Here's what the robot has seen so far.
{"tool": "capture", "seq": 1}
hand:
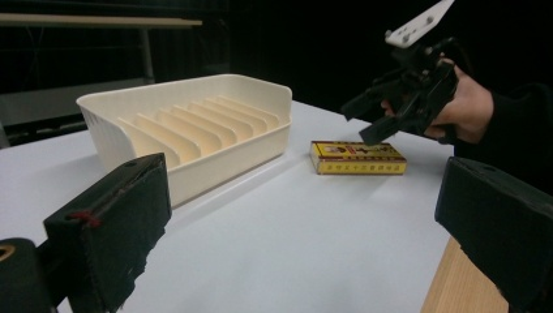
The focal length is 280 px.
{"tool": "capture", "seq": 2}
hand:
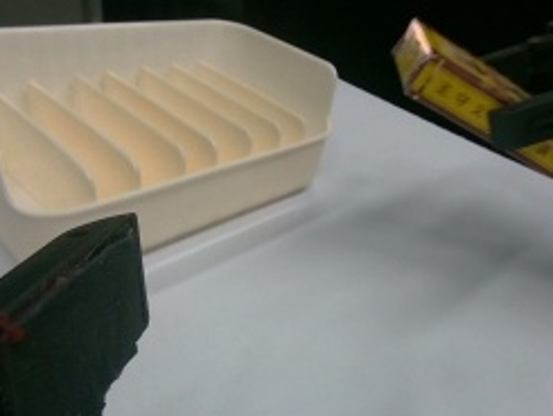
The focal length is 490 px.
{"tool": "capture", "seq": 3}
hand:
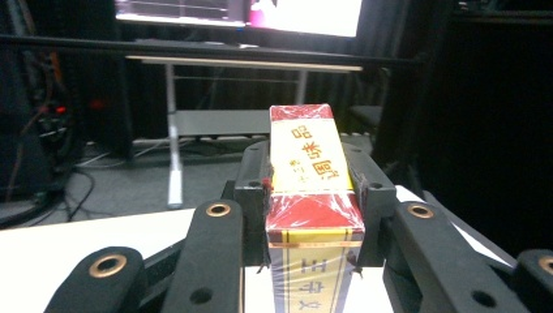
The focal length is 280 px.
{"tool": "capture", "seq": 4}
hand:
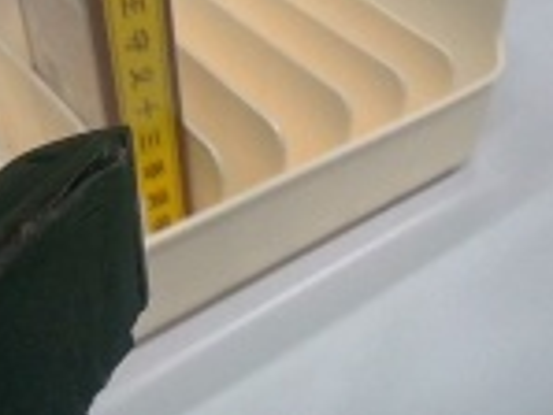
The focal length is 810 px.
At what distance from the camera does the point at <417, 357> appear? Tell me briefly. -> Roughly 26.8 cm.
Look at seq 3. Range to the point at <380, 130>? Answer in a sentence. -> It's roughly 144.1 cm from the lens.
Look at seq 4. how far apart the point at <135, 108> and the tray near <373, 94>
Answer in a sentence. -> That's roughly 9.2 cm.
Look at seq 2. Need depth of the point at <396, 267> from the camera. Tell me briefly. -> Roughly 32.2 cm from the viewpoint.
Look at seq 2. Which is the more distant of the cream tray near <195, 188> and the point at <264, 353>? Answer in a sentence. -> The cream tray near <195, 188>, it's more distant.
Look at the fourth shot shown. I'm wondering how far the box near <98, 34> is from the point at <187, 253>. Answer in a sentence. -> I get 7.2 cm.
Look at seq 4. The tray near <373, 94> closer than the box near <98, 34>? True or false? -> false
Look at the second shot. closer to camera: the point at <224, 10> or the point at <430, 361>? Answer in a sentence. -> The point at <430, 361> is closer to the camera.
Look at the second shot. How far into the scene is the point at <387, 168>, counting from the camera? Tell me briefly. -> Roughly 44.2 cm.
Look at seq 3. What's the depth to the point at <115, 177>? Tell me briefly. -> Roughly 161.7 cm from the viewpoint.
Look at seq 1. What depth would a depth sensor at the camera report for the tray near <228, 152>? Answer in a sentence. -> The tray near <228, 152> sits about 31.4 cm away.
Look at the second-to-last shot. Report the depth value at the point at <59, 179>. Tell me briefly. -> About 135.9 cm.
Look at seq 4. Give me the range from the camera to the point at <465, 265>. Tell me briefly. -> 29.8 cm, roughly.
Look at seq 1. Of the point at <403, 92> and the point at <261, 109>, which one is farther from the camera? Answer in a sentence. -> It would be the point at <261, 109>.
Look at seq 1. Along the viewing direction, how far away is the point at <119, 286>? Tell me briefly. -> 6.4 cm or so.
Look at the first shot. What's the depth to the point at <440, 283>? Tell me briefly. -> Approximately 22.9 cm.
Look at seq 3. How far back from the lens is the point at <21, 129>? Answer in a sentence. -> The depth is 115.5 cm.
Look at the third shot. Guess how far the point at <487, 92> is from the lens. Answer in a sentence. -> I'd estimate 106.8 cm.
